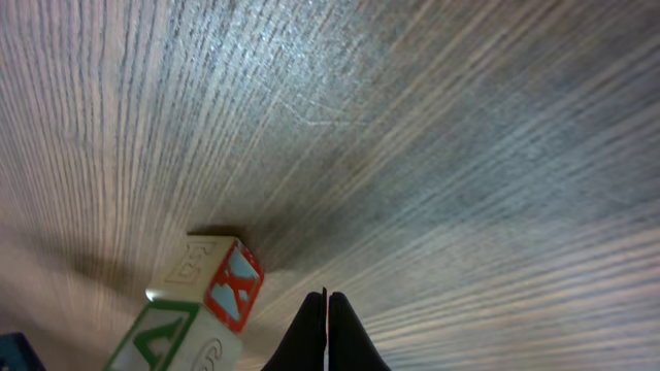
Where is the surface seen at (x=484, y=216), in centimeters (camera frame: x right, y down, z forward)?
(4.4, 0.9, 9.4)

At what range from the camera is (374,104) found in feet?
0.259

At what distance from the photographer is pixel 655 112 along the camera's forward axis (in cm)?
6.3

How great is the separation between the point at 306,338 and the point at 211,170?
0.228ft

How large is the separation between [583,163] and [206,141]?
10.0 centimetres

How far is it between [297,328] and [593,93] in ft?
0.246

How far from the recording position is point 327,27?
69mm

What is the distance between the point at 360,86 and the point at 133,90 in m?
0.068

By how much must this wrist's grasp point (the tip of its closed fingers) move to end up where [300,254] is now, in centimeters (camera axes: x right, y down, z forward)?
(-1.0, -0.7, 4.1)

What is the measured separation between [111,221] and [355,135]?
14.3 cm

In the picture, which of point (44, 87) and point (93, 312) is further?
point (93, 312)

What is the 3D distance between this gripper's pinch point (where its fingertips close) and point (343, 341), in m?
0.031

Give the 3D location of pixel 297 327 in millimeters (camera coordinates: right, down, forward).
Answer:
(-6, 30, 70)

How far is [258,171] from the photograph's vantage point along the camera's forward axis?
0.354 feet

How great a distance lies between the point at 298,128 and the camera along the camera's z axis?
9.1 centimetres

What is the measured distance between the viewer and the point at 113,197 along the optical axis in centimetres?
14.8

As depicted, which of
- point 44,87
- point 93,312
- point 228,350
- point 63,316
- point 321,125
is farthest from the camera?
point 63,316

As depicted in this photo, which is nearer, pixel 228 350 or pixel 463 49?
pixel 463 49

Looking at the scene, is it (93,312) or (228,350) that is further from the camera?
(93,312)

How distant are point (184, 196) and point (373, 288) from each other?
0.279 ft

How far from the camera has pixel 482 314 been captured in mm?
130

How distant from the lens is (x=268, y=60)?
7.8 centimetres

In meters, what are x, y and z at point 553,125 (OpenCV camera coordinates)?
(0.048, -0.013, 0.070)

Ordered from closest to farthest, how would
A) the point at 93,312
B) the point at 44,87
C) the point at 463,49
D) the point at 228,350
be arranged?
the point at 463,49 → the point at 44,87 → the point at 228,350 → the point at 93,312

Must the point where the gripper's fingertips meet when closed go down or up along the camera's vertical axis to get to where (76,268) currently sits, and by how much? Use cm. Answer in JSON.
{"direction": "down", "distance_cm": 2.6}

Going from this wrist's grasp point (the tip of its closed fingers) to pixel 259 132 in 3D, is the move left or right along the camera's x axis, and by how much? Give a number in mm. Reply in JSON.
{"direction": "left", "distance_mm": 19}

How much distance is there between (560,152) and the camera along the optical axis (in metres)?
0.074
